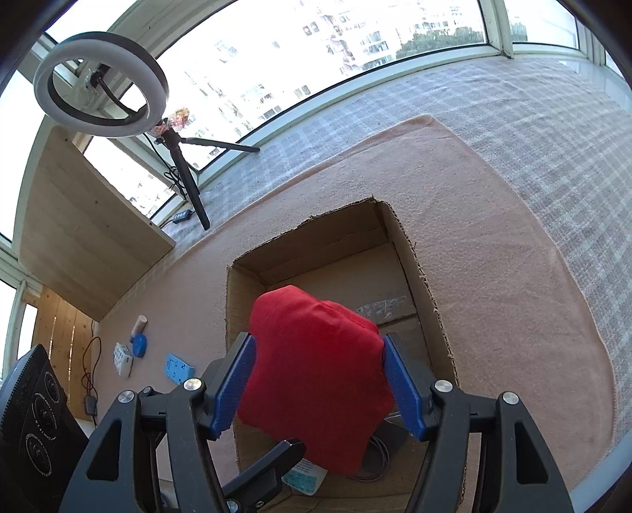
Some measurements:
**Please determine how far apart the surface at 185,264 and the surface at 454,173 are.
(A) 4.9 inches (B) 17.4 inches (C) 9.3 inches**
(B)

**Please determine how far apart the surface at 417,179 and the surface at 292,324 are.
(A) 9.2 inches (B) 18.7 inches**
(A)

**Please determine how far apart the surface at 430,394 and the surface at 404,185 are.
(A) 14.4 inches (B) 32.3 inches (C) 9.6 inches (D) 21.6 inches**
(C)

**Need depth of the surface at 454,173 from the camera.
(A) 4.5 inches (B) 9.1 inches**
(B)

